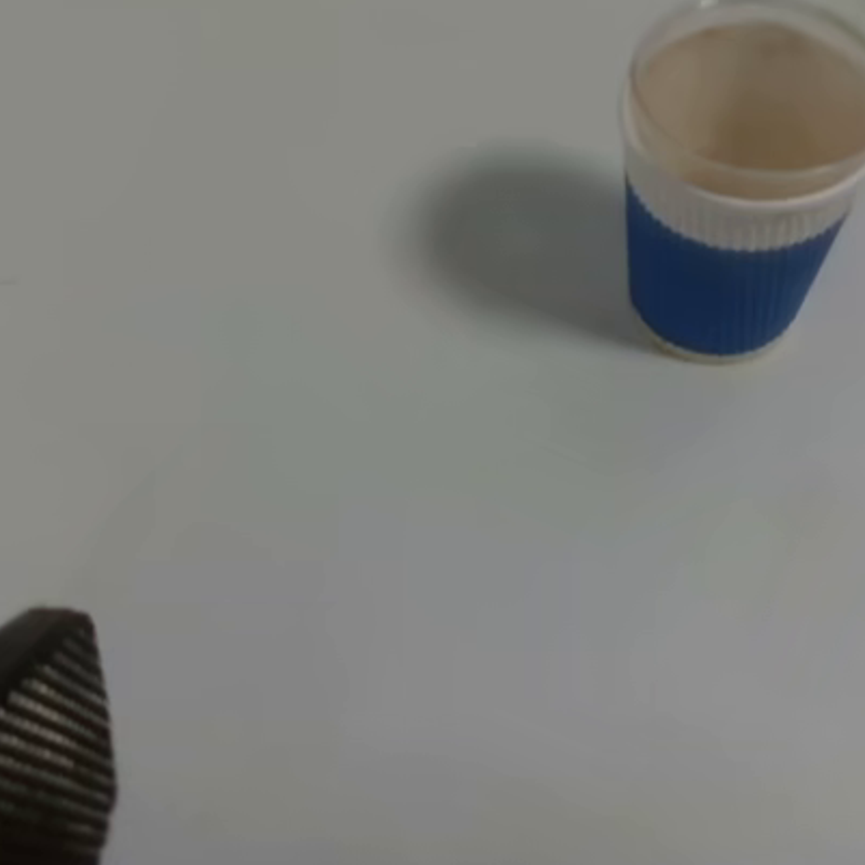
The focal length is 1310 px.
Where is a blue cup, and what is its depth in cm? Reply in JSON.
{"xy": [728, 242], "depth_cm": 22.9}
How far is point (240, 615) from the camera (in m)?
0.237
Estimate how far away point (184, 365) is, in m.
0.267
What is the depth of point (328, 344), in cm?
27.0
